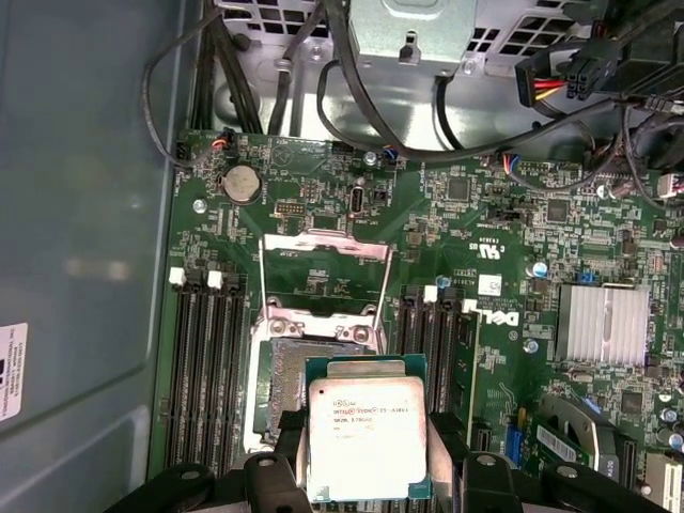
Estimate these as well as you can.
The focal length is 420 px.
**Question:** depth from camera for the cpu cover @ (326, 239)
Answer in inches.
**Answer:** I'd say 9.5 inches.

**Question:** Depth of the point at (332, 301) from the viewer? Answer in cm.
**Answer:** Approximately 24.1 centimeters.

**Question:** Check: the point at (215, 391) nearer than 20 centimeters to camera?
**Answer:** No.

